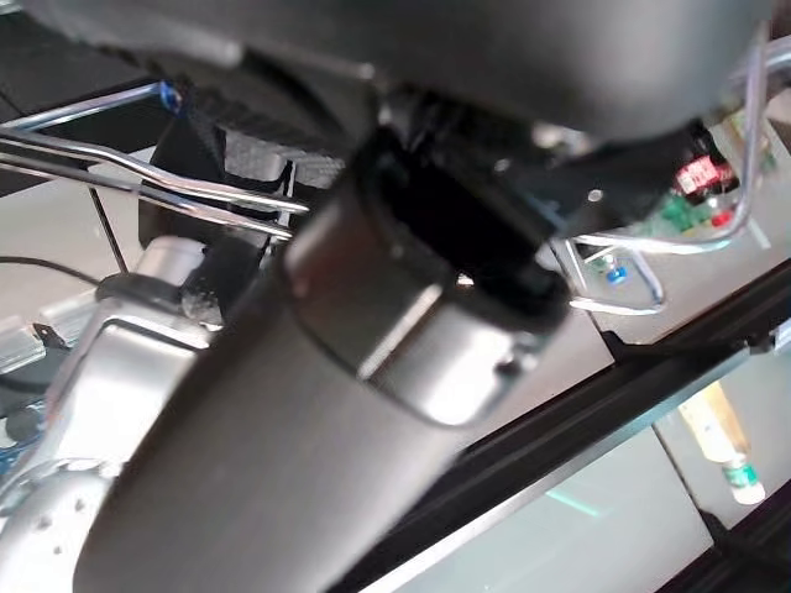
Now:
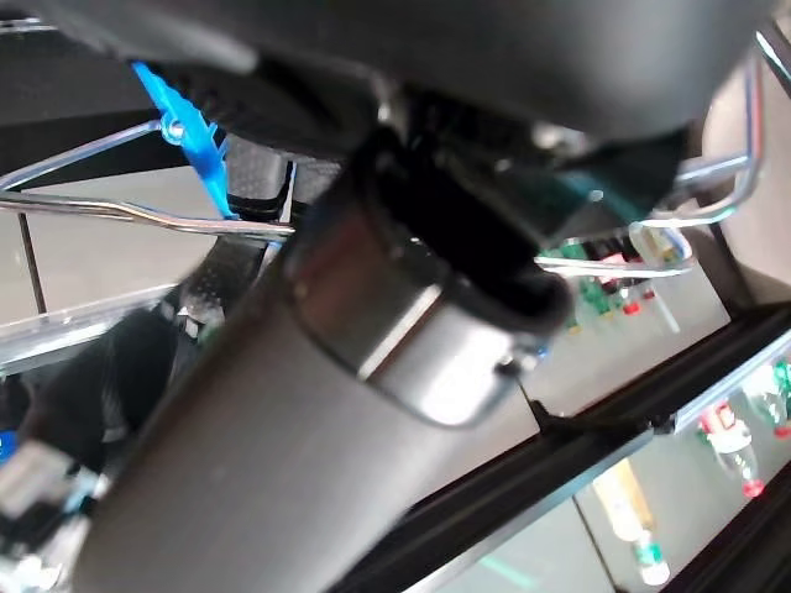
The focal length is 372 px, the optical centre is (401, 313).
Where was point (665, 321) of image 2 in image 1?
[754, 238]
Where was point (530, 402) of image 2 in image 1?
[602, 332]
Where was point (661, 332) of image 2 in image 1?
[751, 250]
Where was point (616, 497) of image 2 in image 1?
[705, 419]
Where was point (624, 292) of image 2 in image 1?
[713, 201]
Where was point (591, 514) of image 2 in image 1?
[673, 441]
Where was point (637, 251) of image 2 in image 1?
[723, 156]
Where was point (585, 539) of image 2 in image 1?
[666, 465]
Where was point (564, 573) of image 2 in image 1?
[644, 498]
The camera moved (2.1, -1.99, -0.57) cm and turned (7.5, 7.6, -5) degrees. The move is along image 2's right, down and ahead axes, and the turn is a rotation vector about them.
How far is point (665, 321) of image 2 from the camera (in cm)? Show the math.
Same point in image 1: (754, 238)
Lens distortion: small
With the camera's turn undone = (754, 238) rotated by (-7.5, -7.6, 5) degrees = (669, 318)
Parallax in x = 669 - 665 = 4 px, too small to triangulate
Depth: about 103.7 cm
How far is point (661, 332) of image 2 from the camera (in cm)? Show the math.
Same point in image 1: (751, 250)
Lens distortion: small
With the camera's turn undone = (751, 250) rotated by (-7.5, -7.6, 5) degrees = (667, 328)
Parallax in x = 667 - 661 = 6 px, too small to triangulate
Depth: about 101.9 cm
